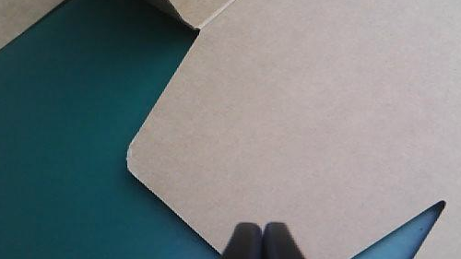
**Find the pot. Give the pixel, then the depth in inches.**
I can't tell, because I don't see any pot.

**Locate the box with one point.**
[378, 75]

